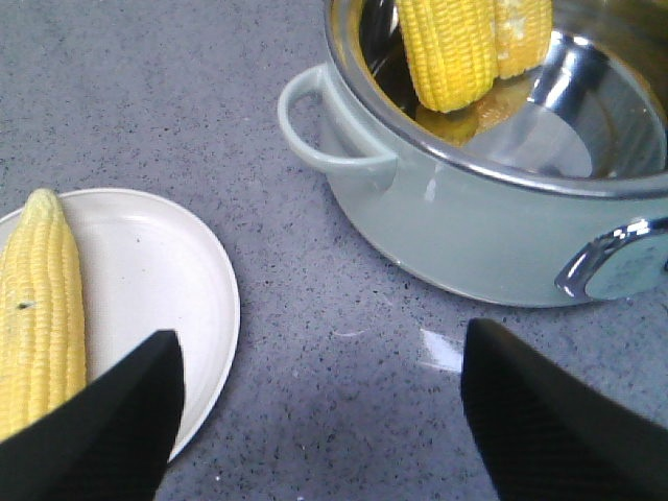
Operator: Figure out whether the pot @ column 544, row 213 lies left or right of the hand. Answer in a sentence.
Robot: In the photo, the pot @ column 544, row 213 is found to the right of the gripper.
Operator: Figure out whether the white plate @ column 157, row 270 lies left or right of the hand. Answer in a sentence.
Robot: In the photo, the white plate @ column 157, row 270 is found to the left of the gripper.
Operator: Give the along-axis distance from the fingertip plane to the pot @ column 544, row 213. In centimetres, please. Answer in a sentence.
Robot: In the pointing direction, the distance still to close between the jaws and the pot @ column 544, row 213 is 10.5 centimetres.
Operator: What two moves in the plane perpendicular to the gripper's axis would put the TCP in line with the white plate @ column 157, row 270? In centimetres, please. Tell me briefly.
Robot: You'd move 10.4 centimetres left and 7.9 centimetres down.
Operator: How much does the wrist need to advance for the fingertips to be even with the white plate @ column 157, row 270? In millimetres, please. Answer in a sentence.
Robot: The forward offset of the white plate @ column 157, row 270 from the gripper's fingertips along the tool axis is 206 millimetres.
